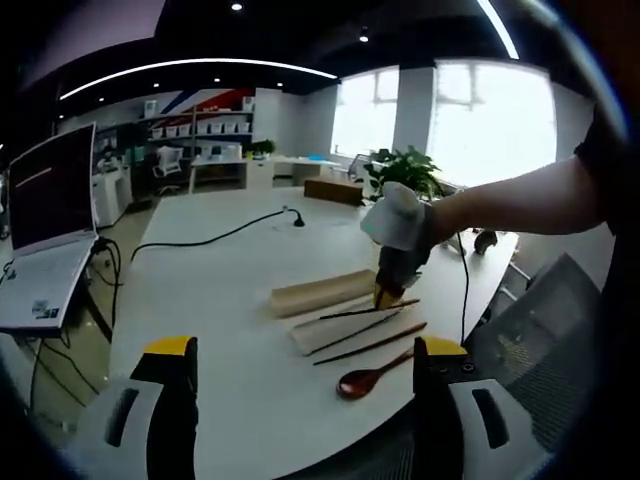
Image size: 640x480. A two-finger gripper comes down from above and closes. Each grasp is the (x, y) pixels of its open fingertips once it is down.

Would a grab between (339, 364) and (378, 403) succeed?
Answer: Yes

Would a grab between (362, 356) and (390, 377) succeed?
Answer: No

